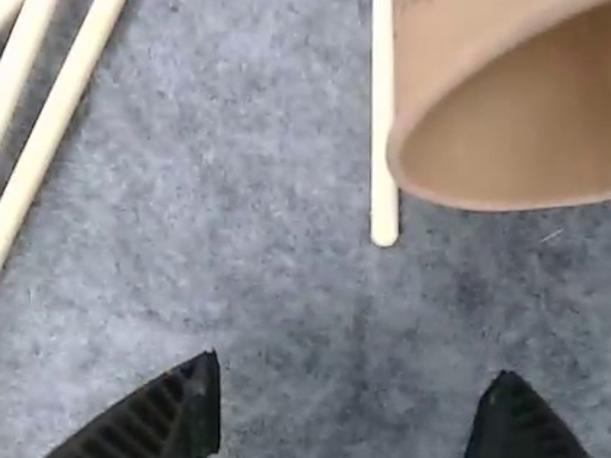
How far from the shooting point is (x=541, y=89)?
0.469 ft

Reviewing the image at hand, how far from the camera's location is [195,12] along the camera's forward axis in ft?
0.48

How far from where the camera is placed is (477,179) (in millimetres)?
131

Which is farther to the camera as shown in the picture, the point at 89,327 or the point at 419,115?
the point at 89,327

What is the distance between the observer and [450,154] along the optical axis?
128 millimetres

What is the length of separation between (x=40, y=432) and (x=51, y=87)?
0.07 meters

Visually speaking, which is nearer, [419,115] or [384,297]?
[419,115]

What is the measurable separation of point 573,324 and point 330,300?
0.166 feet

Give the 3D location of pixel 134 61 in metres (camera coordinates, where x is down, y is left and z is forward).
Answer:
(-0.037, 0.038, 0.145)

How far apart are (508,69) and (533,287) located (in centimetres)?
4.6

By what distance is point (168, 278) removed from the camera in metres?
0.14

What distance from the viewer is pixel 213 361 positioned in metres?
0.12

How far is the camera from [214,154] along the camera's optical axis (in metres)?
0.14

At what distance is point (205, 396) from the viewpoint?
0.11 metres

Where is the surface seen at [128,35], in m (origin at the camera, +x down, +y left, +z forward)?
(-0.043, 0.039, 0.146)

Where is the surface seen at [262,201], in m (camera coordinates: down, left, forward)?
(-0.006, 0.009, 0.142)

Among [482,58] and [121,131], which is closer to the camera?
[482,58]

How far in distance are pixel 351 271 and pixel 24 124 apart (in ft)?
0.26

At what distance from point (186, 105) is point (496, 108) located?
0.215 feet

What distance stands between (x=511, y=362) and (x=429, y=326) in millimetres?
18

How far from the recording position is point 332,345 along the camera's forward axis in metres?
0.14
